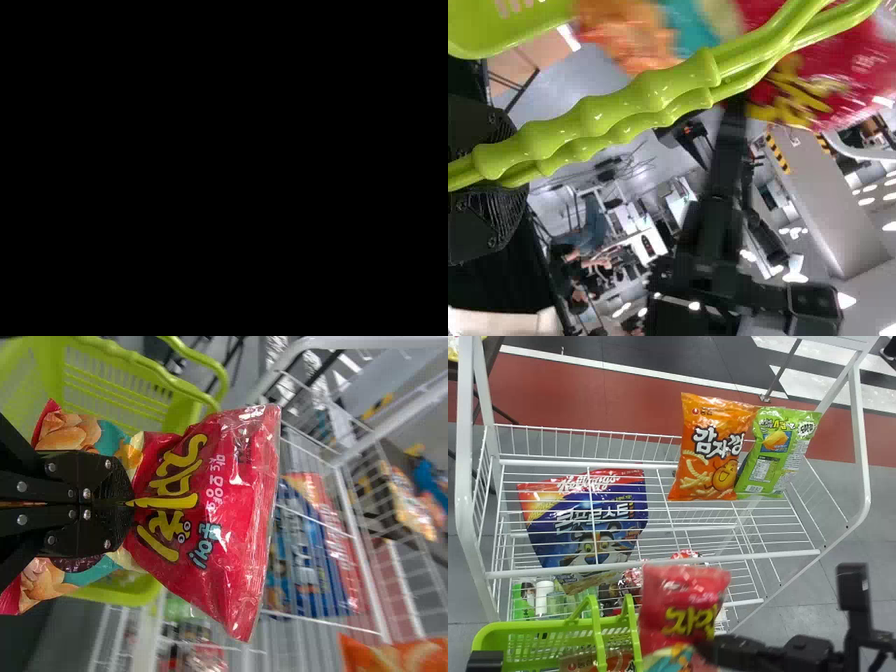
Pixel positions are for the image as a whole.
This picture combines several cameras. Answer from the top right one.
Operator: which one is more distant the spot at (541, 11) or the basket handles at (630, 106)
Robot: The spot at (541, 11).
Operator: How much is the distance from the basket handles at (630, 106) to the spot at (576, 118)?
Robot: 2.1 centimeters.
Operator: the camera and the spot at (677, 30) less than 40 centimeters apart?
Robot: Yes.
